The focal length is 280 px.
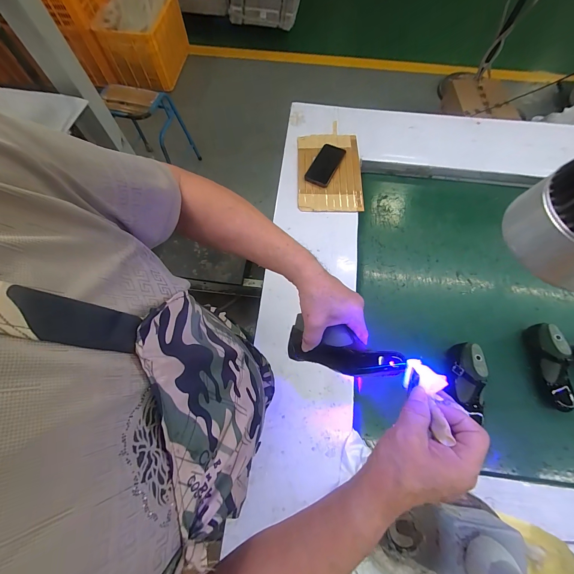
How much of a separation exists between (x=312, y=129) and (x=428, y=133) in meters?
0.414

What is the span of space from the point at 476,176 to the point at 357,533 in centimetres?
109.4

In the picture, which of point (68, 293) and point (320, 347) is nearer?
point (68, 293)

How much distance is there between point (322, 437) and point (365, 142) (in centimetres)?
101.0

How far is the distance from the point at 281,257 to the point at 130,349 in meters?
0.228

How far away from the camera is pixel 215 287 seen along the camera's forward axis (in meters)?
1.427

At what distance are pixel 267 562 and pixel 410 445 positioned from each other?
18.1 centimetres

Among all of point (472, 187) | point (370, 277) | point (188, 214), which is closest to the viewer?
point (188, 214)

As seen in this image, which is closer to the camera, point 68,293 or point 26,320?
point 26,320

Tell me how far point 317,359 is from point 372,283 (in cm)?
46.9

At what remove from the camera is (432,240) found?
874 millimetres

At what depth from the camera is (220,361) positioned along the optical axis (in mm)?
301

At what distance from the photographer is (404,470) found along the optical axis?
9.84 inches

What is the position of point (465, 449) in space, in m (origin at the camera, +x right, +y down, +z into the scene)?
(0.162, 0.147, 0.255)

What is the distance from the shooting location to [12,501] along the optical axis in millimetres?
129

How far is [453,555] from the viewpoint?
460mm

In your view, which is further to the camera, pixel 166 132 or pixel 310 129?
pixel 166 132

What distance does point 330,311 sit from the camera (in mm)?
380

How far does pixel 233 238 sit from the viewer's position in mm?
388

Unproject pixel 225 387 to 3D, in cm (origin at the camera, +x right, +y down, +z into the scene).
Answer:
(-6.6, 10.7, 30.1)

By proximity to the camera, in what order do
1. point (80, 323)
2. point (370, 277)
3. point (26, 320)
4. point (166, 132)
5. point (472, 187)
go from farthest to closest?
point (166, 132), point (472, 187), point (370, 277), point (80, 323), point (26, 320)

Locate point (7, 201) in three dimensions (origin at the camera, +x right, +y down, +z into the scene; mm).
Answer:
(-167, -51, 168)

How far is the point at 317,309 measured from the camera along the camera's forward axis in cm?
37.8
